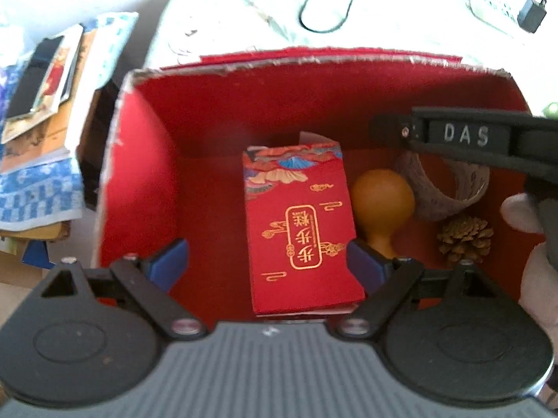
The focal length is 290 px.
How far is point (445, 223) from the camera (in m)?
0.266
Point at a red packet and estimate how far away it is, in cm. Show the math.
Pixel: (299, 211)
Opposite edges: (247, 232), (354, 225)
Apparent size = sqrt((354 - 247)^2 + (232 - 225)^2) = 107 px
Actual size ≈ 9.3 cm
Depth = focal length * actual size / apparent size = 290 * 9.3 / 107 = 25.2 cm
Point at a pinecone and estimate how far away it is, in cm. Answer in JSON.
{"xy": [464, 237], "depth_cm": 23.1}
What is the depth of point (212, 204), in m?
0.300
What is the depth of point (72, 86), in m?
0.369
